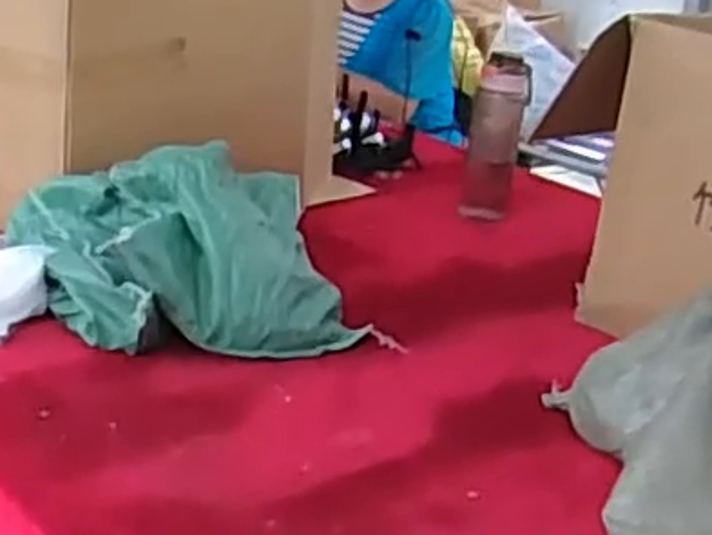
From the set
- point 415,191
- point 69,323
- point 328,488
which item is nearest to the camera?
point 328,488

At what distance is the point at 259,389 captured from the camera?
112.8 centimetres

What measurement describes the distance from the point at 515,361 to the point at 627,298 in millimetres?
176

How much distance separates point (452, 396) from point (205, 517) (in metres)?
0.339

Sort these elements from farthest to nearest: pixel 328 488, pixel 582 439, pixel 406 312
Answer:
1. pixel 406 312
2. pixel 582 439
3. pixel 328 488

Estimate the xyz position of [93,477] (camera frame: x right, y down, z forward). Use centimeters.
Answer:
(-21.9, 17.5, 93.7)

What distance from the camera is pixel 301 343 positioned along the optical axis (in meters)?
1.195

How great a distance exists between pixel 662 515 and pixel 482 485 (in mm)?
192

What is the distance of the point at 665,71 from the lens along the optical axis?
4.025 feet

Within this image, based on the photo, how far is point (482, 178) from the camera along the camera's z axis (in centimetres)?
177.2

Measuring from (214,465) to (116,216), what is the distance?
0.416 meters

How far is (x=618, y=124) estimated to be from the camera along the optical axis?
1.303 metres

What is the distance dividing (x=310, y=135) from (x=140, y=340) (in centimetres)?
59.0

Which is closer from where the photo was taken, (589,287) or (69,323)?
(69,323)

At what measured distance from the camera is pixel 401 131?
2.039m

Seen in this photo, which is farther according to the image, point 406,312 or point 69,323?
point 406,312

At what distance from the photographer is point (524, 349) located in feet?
4.173

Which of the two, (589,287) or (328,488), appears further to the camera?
(589,287)

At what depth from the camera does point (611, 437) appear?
1.007m

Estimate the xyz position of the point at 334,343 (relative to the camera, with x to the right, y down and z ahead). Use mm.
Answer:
(-24, 85, 1236)

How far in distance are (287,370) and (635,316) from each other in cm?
42.5

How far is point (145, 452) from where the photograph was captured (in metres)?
0.985

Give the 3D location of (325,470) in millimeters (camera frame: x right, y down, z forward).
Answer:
(-27, 179, 982)
